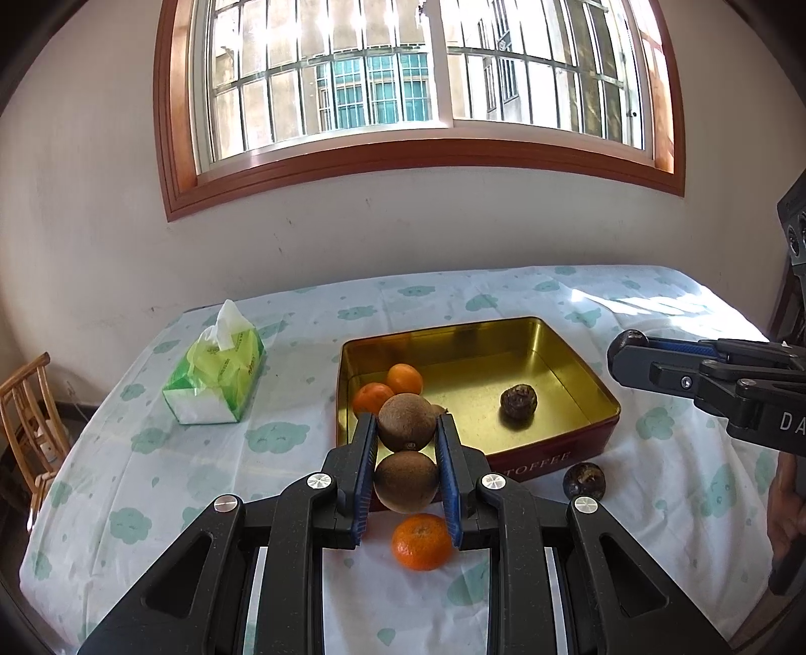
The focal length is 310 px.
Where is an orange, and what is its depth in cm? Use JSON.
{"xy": [404, 378], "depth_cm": 30.6}
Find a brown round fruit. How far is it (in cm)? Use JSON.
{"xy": [407, 478], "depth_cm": 9.6}
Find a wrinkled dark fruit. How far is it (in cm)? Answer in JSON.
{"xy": [583, 478], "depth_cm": 19.0}
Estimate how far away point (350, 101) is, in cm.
69.0
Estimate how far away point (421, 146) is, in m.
0.582
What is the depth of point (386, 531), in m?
0.199
